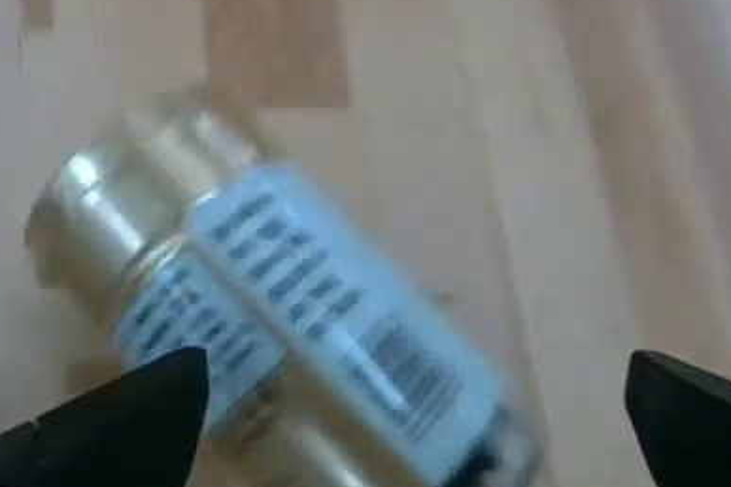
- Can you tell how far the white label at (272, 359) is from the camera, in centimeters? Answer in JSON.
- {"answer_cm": 11.8}
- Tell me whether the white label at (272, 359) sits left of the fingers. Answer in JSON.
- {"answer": true}
